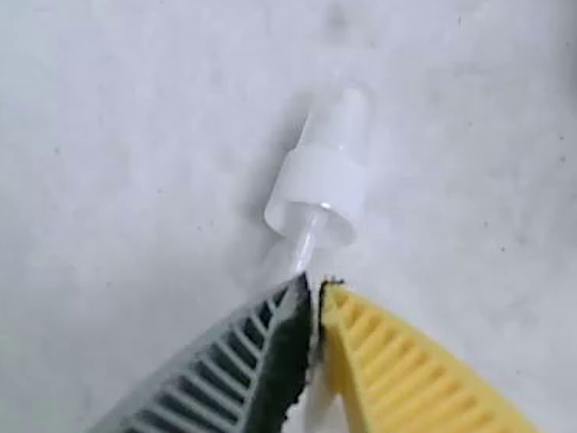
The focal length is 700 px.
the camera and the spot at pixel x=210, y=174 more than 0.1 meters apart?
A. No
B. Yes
B.
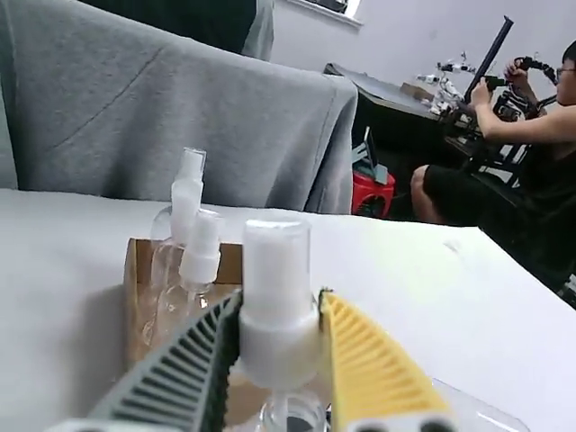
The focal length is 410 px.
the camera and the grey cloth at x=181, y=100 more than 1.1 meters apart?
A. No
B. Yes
A.
